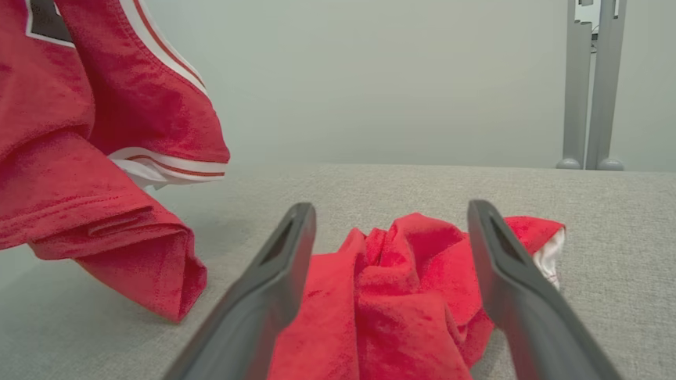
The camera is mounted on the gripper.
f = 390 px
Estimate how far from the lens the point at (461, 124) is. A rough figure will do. Around 72 cm.
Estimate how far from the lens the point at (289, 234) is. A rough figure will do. Around 10 cm.
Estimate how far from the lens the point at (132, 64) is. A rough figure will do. Around 32 cm.
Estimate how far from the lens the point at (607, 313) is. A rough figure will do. Around 22 cm.
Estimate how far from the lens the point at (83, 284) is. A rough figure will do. Around 41 cm.
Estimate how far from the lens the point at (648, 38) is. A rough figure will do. Around 51 cm.
